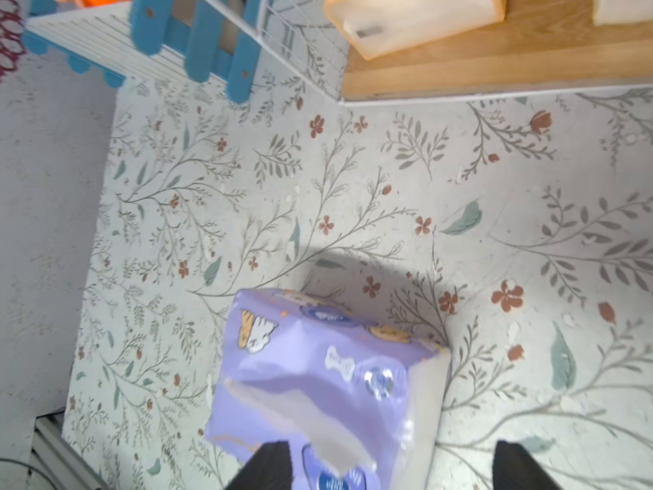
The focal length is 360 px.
camera range to pixel x=360, y=336 - 19 centimetres
nearer to lens (pixel x=269, y=423 / pixel x=132, y=178) - Pixel x=269, y=423
farther from viewpoint pixel x=516, y=488 vs pixel x=158, y=472 - Pixel x=158, y=472
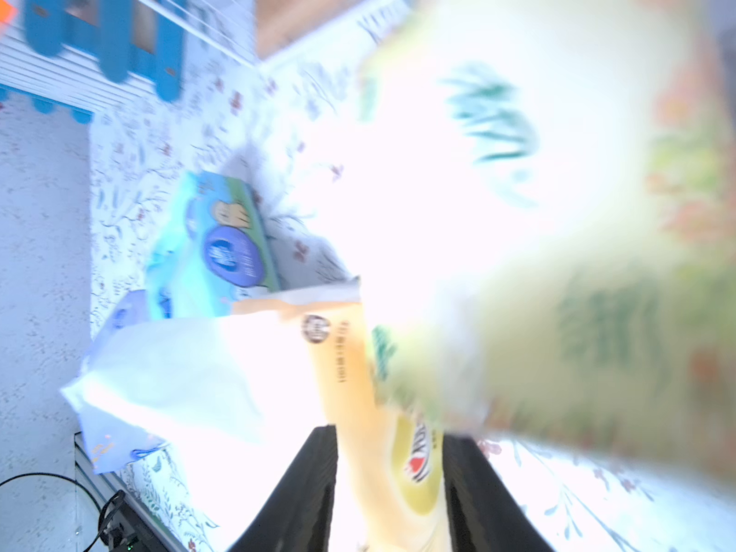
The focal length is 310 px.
camera range to pixel x=128, y=300 - 25 centimetres
nearer to lens (pixel x=197, y=363 / pixel x=117, y=115) - Pixel x=197, y=363
farther from viewpoint pixel x=82, y=92 vs pixel x=76, y=346 - Pixel x=76, y=346
